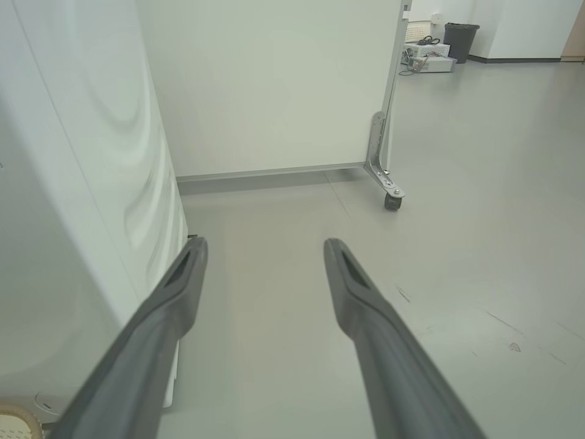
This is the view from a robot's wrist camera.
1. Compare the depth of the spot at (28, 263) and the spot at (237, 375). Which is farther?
the spot at (237, 375)
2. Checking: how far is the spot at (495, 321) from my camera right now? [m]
0.613 m
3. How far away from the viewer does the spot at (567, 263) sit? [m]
0.772 m
